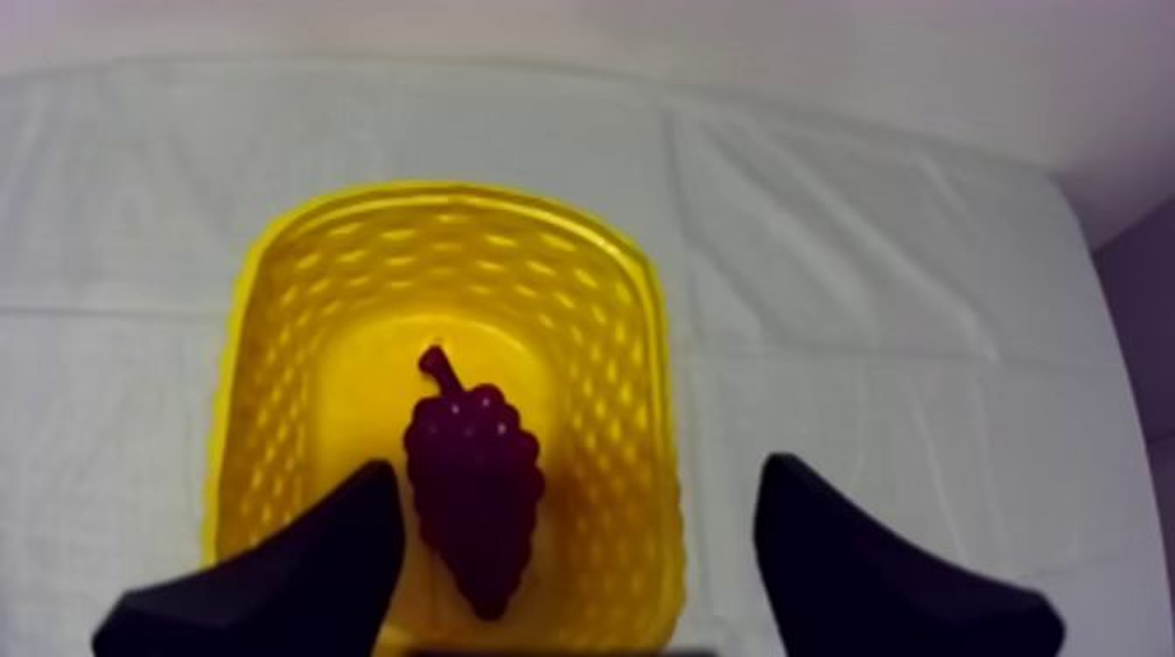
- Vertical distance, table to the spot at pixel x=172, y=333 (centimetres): 0
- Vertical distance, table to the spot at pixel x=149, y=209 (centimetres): 0
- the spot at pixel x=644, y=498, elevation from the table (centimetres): 8
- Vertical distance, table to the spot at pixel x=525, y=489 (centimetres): 3
